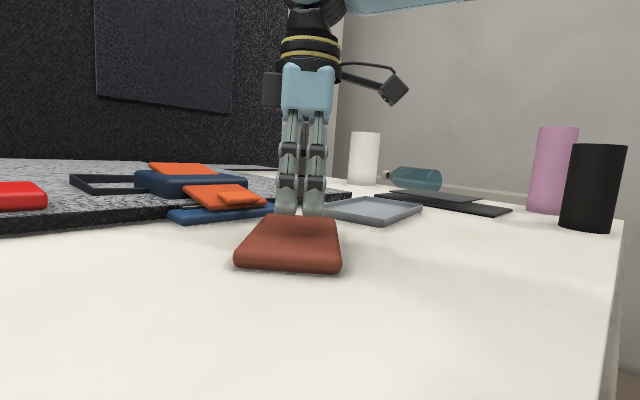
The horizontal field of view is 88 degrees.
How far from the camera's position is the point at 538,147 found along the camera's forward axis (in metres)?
0.707

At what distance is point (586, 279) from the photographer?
0.308 m

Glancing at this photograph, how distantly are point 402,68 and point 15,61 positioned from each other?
5.943ft

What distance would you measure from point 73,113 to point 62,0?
294mm

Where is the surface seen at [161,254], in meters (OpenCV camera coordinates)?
(-0.138, 0.048, 0.292)

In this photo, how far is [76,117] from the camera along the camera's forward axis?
0.959 metres

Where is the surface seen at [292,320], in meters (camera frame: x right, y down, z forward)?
(-0.016, 0.071, 0.197)

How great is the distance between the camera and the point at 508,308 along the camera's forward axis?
235 millimetres

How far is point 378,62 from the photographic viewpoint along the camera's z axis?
2160 mm

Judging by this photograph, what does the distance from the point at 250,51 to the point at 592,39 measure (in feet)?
4.778

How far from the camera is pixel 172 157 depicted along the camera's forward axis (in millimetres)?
1175

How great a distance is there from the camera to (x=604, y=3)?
1.404 meters

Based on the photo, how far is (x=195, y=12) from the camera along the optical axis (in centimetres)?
114.6

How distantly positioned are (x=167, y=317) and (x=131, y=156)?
1.051 meters

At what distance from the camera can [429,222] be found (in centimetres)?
52.2

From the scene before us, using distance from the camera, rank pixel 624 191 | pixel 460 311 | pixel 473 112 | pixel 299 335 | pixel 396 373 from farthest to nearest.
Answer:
pixel 473 112
pixel 624 191
pixel 460 311
pixel 299 335
pixel 396 373

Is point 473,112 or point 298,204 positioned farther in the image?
point 473,112

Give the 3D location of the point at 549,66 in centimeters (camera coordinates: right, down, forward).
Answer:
(106.2, -61.8, 154.6)

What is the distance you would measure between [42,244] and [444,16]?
210.7 centimetres

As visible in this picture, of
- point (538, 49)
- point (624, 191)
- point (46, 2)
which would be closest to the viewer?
point (46, 2)

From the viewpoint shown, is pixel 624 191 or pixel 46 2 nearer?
pixel 46 2

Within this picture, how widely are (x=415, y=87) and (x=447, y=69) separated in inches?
7.95

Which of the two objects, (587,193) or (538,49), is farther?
(538,49)
